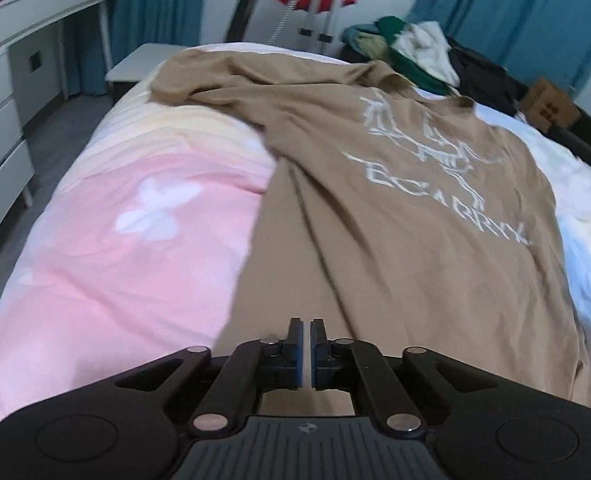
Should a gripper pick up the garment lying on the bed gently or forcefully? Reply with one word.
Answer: Gently
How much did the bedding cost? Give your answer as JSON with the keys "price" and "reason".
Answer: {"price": null, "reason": "The photo doesn't show what the bedding cost."}
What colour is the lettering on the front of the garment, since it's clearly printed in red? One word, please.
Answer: White
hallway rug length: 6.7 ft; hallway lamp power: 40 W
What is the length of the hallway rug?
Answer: 6.7 ft
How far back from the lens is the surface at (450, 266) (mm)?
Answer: 290 mm
